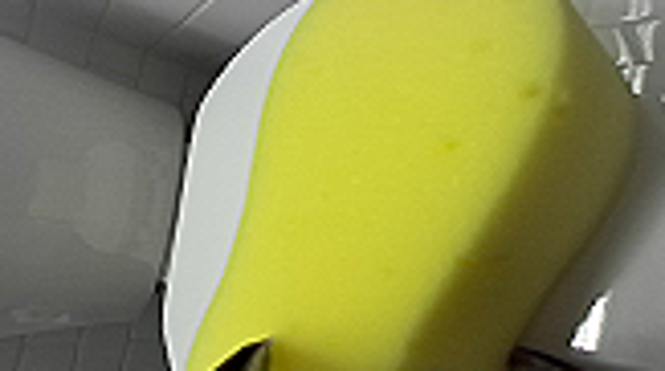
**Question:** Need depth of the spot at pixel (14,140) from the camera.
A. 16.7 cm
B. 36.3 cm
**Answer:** B

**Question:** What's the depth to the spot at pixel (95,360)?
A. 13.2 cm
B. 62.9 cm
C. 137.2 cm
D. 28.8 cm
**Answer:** B

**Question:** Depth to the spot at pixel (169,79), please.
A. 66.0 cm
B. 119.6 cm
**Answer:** A

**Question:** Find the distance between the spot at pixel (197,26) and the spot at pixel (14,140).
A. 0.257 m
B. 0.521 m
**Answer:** A

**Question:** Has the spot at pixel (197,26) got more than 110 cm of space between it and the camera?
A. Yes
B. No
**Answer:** B

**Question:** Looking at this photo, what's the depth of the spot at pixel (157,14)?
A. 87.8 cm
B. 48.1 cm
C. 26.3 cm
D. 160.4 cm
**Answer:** B

